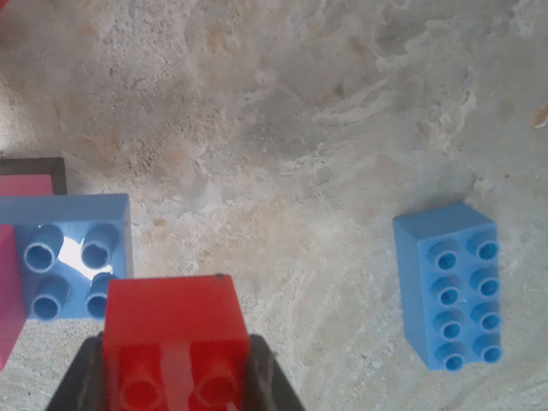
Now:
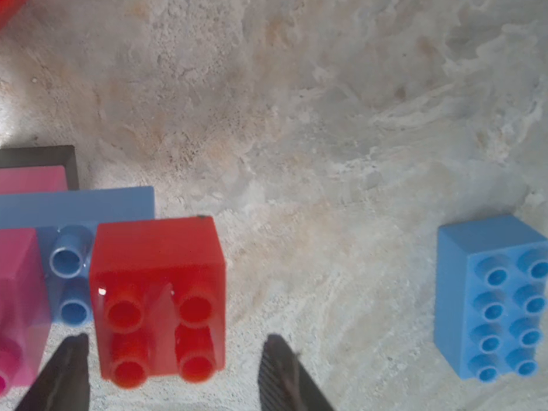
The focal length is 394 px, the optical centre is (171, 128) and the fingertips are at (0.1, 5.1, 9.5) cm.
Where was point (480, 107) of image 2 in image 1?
[416, 99]
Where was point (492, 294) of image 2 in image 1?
[447, 279]
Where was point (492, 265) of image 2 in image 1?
[442, 249]
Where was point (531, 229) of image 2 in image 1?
[481, 215]
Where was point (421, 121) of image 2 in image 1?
[362, 116]
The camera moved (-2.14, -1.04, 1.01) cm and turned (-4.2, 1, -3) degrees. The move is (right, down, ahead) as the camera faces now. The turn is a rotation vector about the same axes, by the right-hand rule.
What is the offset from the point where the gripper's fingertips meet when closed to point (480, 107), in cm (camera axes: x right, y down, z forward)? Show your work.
Same point in image 1: (416, 99)
Lens distortion: small
With the camera's turn undone = (416, 99) rotated by (4.2, -1, 3) degrees = (410, 83)
Parallax in x = 410 − 480 = -70 px
Pixels from centre = 410 − 171 = 239 px
Depth = (focal length × move right − pixels from centre × move ahead) / parallax = (394 × (-2.14) − 239 × 1.01) / (-70) = (-843.16 − 241.39) / (-70) = -1084.55 / (-70) = 15.5 cm
Right of the camera = (x − centre x) × depth / focal length = (480 − 171) × 15.5 / 394 = 12.2 cm
Down from the camera = (y − centre y) × depth / focal length = (107 − 128) × 15.5 / 394 = -0.8 cm
From the fingertips = (right, down, depth) − fingertips = (12.2, -0.8, 15.5) − (0.1, 5.1, 9.5) = (12.1, -5.9, 6.0) cm
Is that point where the fingertips would close? no
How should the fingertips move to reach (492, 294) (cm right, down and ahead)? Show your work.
Same point in image 1: (447, 279)
Lens distortion: small
With the camera's turn undone = (447, 279) rotated by (4.2, -1, 3) degrees = (423, 259)
Parallax in x = 423 − 492 = -69 px
Pixels from centre = 423 − 171 = 252 px
Depth = (focal length × move right − pixels from centre × move ahead) / parallax = (394 × (-2.14) − 252 × 1.01) / (-69) = (-843.16 − 254.52) / (-69) = -1097.68 / (-69) = 15.9 cm
Right of the camera ≈ 13.1 cm
Down from the camera ≈ 6.2 cm
From the fingertips = (right, down, depth) − fingertips = (13.1, 6.2, 15.9) − (0.1, 5.1, 9.5) = (13.0, 1.1, 6.4) cm
Is that point where the fingertips would close? no
